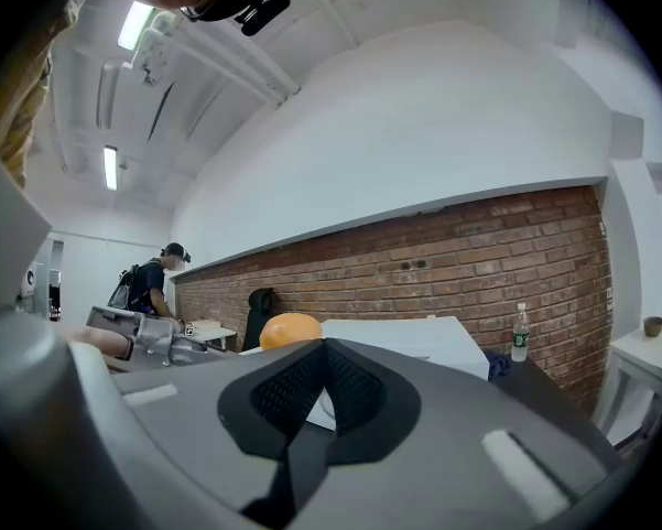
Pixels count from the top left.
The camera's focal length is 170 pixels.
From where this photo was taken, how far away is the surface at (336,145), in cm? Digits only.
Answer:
78.4
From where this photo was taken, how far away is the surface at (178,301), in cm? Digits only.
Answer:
262.0
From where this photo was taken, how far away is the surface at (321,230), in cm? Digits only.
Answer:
83.1
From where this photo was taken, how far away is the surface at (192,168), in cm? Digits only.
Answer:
197.9
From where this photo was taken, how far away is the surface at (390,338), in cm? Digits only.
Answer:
36.2
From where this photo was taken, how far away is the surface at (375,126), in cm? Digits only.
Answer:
67.4
